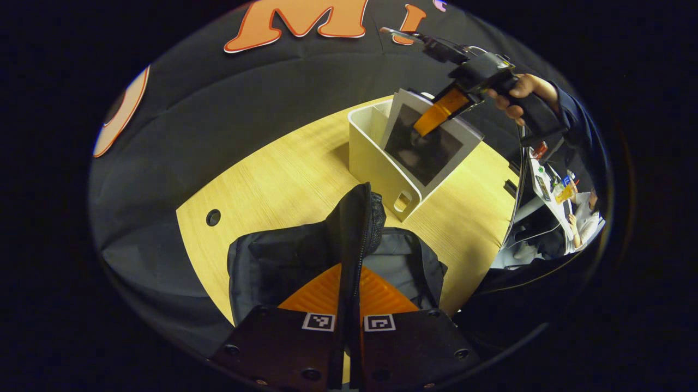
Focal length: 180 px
(1) Tell me the distance between the camera and the pale wooden table near (272, 179). (Unit: m)
Solution: 0.442
(2) How far is the surface at (288, 175) to the pale wooden table near (272, 179) in m?
Solution: 0.045
(3) Is the surface at (371, 306) in excess of 0.2 metres from the lens?
Solution: No
(4) For this image, is the camera closer to the surface at (444, 284) or not, when compared with the surface at (275, 311)?
Solution: No
(5) closest to cam between the surface at (288, 175) and the surface at (309, 294)?
Solution: surface at (309, 294)
(6) how far away is the surface at (334, 77) from the camera in this shot
(Unit: m)
Solution: 0.401
(7) Tell me the distance between the camera and the surface at (296, 112). (Unit: m)
Solution: 0.458
